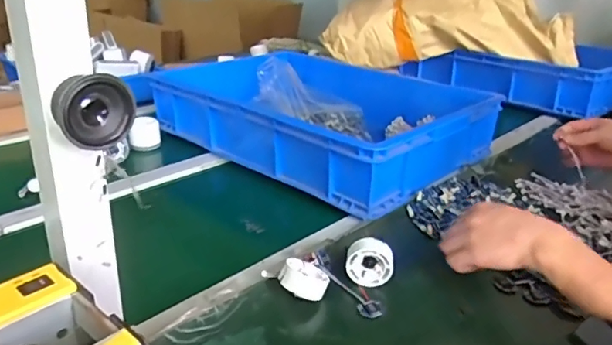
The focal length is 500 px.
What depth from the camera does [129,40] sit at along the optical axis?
8.478ft

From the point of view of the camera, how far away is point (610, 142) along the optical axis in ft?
2.560

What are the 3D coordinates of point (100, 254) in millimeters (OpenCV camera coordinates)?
(-176, 70, 430)

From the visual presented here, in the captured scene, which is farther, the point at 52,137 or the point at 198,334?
the point at 198,334

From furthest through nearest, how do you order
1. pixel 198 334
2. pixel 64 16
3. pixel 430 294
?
pixel 430 294, pixel 198 334, pixel 64 16

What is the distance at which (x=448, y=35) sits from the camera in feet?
4.299

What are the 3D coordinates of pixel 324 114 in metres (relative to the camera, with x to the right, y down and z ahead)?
(0.037, -0.115, 0.993)

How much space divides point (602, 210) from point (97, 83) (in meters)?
0.784

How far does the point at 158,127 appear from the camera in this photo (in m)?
0.994

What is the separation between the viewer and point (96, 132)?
363 millimetres

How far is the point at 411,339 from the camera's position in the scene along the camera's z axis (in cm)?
53.5

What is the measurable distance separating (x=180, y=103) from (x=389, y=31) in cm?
63.4

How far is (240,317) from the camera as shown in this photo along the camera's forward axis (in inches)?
21.20

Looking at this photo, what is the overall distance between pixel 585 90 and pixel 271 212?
818mm

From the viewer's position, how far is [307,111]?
3.262 ft

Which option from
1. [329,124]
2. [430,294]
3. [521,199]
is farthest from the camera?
[329,124]

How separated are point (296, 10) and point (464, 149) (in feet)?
6.249

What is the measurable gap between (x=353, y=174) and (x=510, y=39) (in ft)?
2.636

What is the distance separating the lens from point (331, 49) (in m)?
1.379

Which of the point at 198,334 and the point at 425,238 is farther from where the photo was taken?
the point at 425,238

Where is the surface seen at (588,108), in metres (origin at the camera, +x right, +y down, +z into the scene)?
(0.659, -0.149, 1.175)

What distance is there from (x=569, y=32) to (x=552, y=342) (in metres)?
0.959

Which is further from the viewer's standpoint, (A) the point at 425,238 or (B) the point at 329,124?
(B) the point at 329,124
